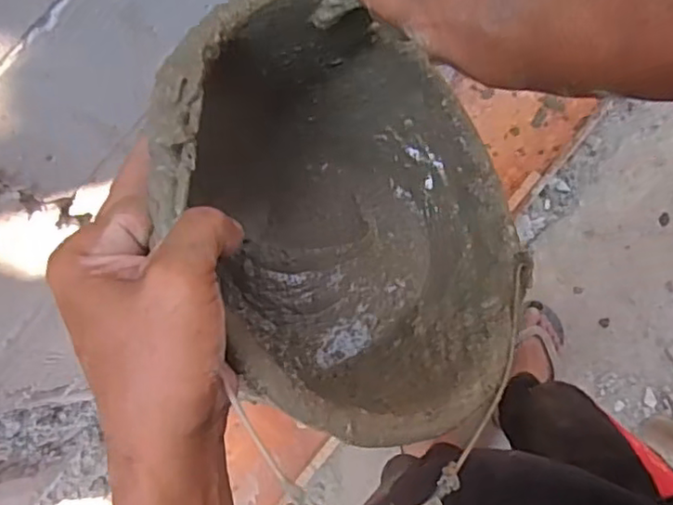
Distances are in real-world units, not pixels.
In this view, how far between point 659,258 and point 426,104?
3.512ft

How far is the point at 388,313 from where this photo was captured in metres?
0.487

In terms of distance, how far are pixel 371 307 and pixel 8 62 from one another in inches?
12.92

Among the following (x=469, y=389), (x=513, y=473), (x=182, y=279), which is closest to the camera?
(x=182, y=279)

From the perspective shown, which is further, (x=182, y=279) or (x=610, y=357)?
(x=610, y=357)

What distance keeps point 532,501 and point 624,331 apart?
1.037m

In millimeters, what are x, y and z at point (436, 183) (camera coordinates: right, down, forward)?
(78, -54, 495)

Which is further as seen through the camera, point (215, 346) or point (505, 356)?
point (505, 356)

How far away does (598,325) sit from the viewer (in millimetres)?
1336

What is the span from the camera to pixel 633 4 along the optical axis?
0.685 ft

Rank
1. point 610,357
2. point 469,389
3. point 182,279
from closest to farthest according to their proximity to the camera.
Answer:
point 182,279 → point 469,389 → point 610,357

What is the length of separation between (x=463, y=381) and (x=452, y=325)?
0.067m

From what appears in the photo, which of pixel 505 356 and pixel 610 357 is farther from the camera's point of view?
pixel 610 357

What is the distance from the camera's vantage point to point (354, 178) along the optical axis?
0.520 m

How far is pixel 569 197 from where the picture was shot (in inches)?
54.66

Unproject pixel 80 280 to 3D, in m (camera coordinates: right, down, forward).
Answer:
(-0.103, 0.011, 0.248)

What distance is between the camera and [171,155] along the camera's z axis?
0.916ft

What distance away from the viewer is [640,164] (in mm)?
1377

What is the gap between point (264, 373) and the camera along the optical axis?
287 millimetres

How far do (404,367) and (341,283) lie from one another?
3.47 inches

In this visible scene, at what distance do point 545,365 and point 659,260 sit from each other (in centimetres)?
33.9

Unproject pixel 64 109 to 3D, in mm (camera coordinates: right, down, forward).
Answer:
(-235, -124, 530)

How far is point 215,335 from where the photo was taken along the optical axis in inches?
9.72
